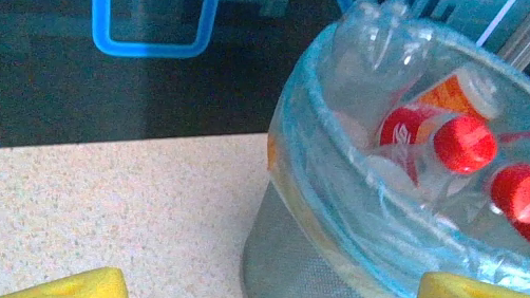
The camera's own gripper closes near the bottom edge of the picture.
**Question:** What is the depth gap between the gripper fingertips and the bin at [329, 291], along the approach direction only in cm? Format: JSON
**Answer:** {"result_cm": 16.7}

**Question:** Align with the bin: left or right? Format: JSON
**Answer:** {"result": "right"}

